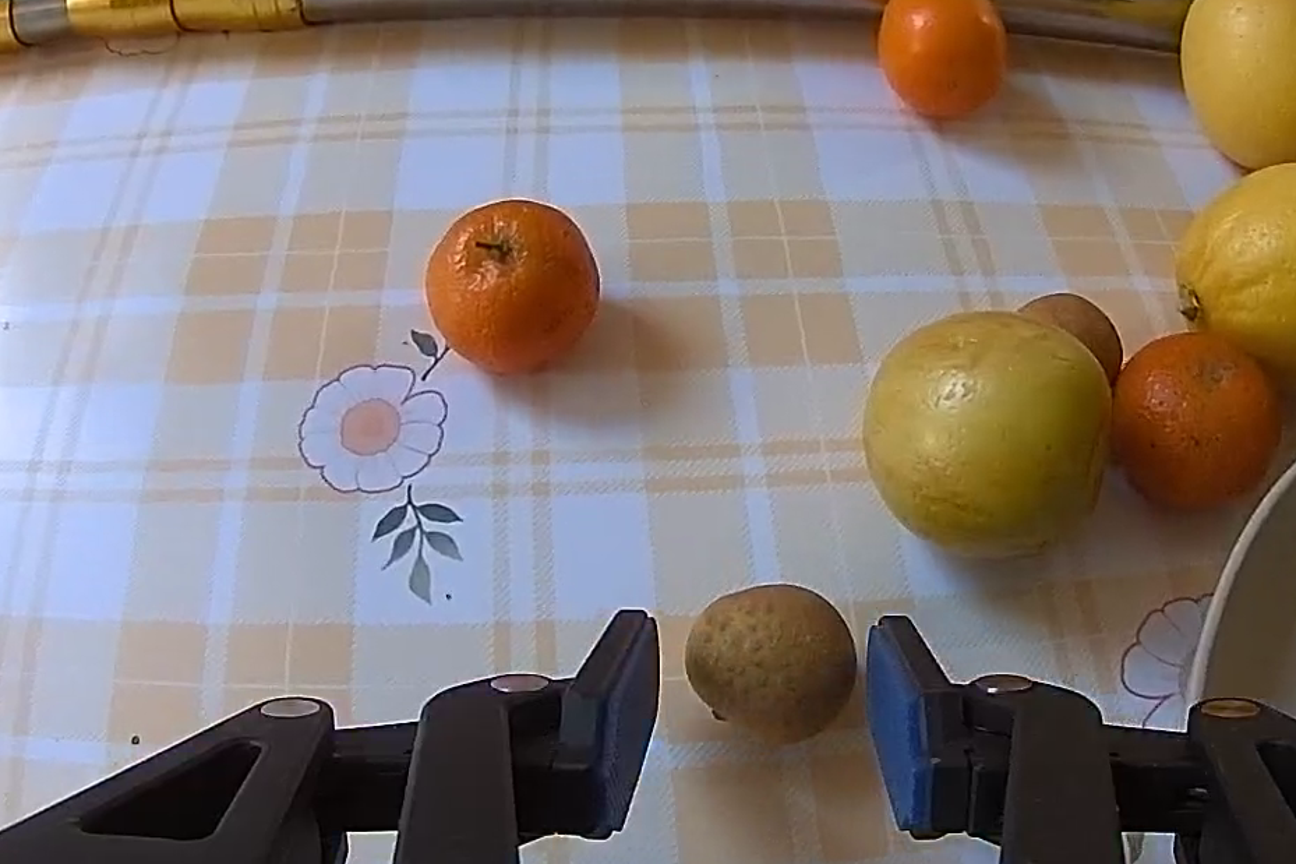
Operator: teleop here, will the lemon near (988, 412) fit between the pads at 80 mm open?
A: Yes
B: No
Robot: A
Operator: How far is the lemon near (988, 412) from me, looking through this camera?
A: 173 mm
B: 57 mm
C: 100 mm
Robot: A
